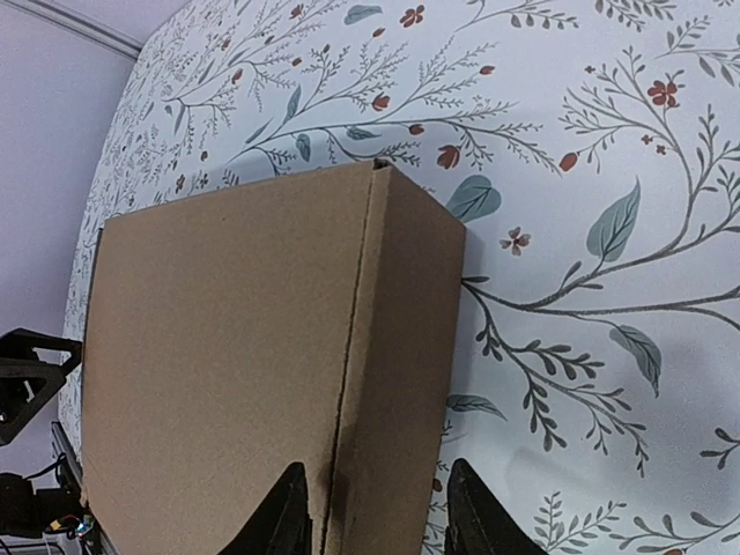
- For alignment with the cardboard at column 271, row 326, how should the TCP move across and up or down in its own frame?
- Left: 3.2 centimetres; up: 2.2 centimetres.
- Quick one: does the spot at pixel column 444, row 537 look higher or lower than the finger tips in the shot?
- Lower.
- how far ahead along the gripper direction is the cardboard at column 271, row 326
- 4.0 centimetres.
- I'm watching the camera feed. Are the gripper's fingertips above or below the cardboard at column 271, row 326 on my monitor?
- Below.
